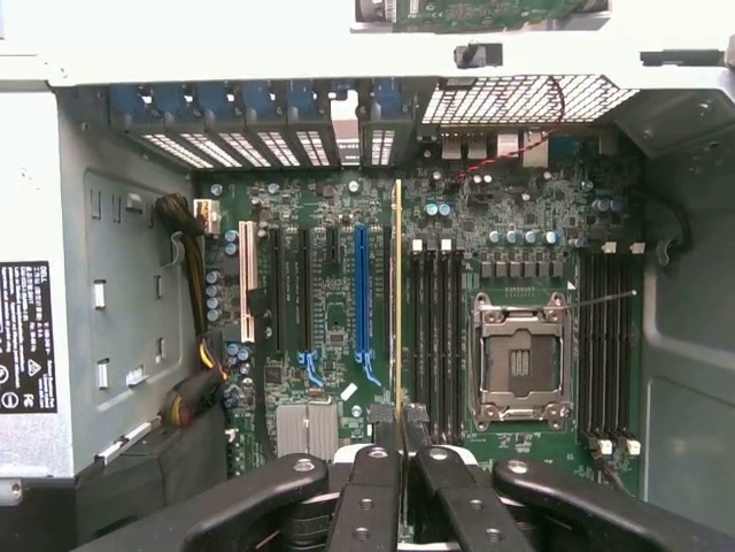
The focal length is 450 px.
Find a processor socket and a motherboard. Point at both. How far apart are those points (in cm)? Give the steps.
Processor socket: pixel (519, 365), depth ≈ 33.1 cm
Motherboard: pixel (455, 290), depth ≈ 32.9 cm
Offset across the image ≈ 7.3 cm
Depth offset = 33.1 − 32.9 = 0.2 cm
Distance = √(offset across the image² + depth offset²) = √(7.3² + 0.2²) = 7.3 cm
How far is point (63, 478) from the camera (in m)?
0.191
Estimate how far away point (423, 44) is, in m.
0.178
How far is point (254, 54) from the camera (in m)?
0.177
